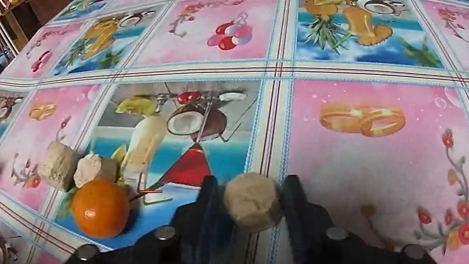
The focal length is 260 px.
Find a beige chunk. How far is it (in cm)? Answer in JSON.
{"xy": [251, 200], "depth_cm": 11.0}
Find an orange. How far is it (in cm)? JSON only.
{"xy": [101, 207], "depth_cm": 10.8}
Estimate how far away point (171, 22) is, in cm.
26.0
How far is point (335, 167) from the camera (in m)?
0.13
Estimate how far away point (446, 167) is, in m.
0.12
